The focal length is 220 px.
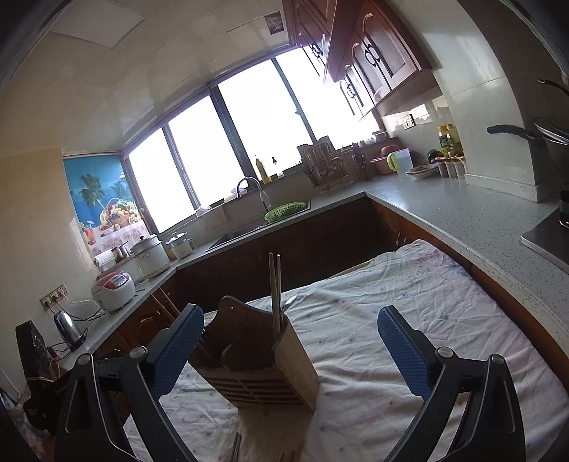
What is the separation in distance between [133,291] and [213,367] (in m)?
1.254

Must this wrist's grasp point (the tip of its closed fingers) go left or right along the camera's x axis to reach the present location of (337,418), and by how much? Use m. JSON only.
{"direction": "right", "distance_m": 0.063}

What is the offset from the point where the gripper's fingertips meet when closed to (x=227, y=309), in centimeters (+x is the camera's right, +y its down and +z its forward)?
(-8.4, 5.3, 15.1)

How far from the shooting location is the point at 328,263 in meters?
1.364

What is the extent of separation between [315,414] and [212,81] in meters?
2.435

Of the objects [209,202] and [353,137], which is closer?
[353,137]

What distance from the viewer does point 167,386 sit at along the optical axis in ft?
0.203

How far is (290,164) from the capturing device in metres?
1.866

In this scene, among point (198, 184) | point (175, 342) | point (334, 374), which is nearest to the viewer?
point (175, 342)

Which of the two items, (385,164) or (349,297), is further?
(385,164)

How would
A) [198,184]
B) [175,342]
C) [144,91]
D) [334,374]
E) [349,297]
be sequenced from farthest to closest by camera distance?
[198,184] → [144,91] → [349,297] → [334,374] → [175,342]

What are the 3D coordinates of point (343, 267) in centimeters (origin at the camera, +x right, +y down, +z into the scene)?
(34.5, 15.3, 136.6)

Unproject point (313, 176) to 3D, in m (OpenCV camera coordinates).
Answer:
(0.181, -0.488, 1.535)

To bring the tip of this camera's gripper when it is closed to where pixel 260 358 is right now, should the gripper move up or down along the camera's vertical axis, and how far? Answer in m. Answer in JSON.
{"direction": "down", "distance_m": 0.107}

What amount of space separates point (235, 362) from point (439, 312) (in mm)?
330

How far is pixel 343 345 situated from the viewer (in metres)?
0.344

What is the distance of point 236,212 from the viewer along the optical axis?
185.4cm

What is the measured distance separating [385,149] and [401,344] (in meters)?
1.650

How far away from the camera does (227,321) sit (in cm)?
28.4

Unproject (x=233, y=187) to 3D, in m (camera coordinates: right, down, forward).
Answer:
(-0.530, -0.541, 2.004)

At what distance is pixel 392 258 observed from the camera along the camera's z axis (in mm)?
514

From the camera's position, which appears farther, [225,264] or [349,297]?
[225,264]

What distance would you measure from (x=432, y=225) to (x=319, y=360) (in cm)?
42.3

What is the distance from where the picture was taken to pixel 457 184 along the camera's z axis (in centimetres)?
63.3

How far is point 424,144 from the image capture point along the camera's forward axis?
3.753ft

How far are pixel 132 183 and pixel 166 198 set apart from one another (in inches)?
21.09

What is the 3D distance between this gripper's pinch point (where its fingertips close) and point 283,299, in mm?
454
